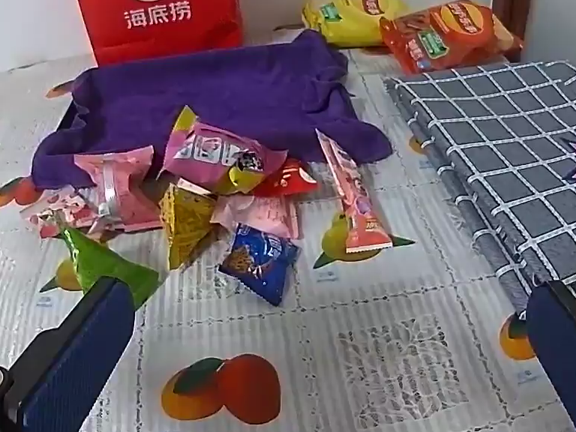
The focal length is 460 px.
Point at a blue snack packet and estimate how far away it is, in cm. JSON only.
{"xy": [261, 259], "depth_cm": 34.9}
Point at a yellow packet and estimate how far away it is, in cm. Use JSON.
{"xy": [349, 22], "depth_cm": 65.9}
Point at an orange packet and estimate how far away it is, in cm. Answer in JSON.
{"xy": [365, 232], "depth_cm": 38.3}
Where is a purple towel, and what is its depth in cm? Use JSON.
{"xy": [269, 94], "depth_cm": 57.3}
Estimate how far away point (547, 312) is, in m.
0.092
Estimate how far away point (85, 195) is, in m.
0.438
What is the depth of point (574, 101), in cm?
51.6
